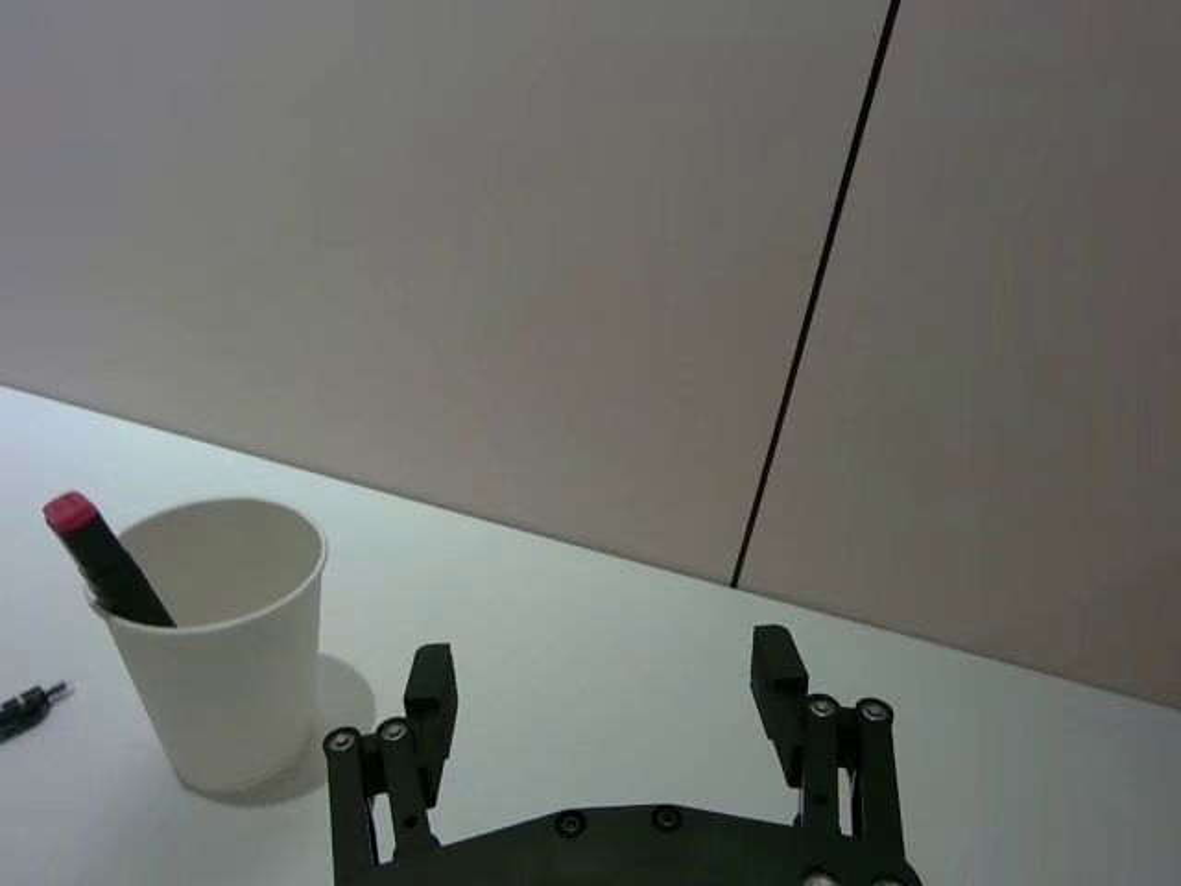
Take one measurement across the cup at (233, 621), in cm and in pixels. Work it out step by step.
Real size ~ 12.9 cm
Edge pixels: (176, 508), (300, 754)
Size in pixels = sqrt((300 - 176)**2 + (754 - 508)**2) = 275 px
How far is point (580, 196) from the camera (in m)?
0.408
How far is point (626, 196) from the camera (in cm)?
40.0
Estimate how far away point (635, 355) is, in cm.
44.1
